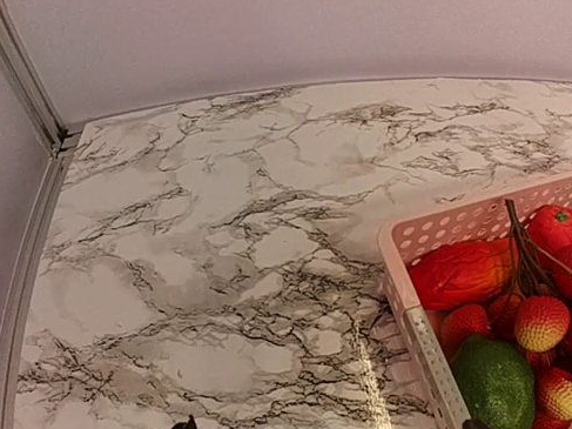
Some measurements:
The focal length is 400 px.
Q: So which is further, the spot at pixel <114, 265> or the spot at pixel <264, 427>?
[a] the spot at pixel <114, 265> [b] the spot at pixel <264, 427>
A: a
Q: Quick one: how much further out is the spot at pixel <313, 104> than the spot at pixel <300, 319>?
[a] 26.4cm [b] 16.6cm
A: b
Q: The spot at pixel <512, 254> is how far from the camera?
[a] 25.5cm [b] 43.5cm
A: a
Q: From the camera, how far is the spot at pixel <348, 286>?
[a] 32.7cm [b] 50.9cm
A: a
